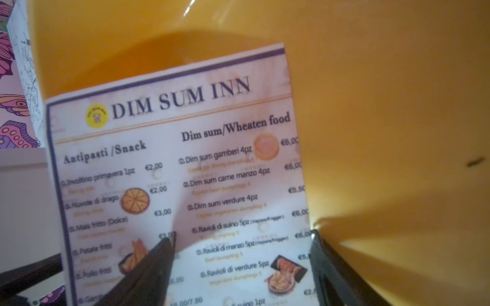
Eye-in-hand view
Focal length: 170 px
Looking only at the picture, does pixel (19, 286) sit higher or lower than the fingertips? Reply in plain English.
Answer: In the picture, pixel (19, 286) appears lower than the fingertips.
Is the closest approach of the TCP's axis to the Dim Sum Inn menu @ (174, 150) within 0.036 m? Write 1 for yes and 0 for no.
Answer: 0
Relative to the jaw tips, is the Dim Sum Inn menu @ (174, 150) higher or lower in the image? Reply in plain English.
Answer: The Dim Sum Inn menu @ (174, 150) is higher in the image.
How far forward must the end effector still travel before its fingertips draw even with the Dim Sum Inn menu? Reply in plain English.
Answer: 0.022 m from the fingertips.
